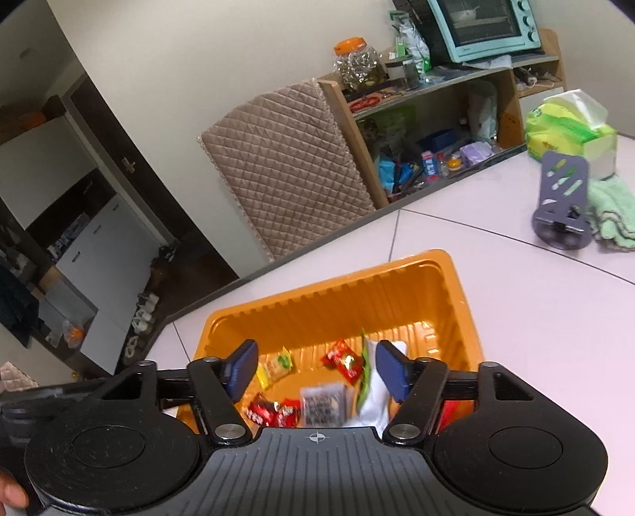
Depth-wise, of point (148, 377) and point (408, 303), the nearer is point (148, 377).
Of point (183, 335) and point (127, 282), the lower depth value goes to point (183, 335).
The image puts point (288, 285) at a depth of 422 millimeters.
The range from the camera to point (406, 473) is 44 millimeters.
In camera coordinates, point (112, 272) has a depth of 2054 millimeters.
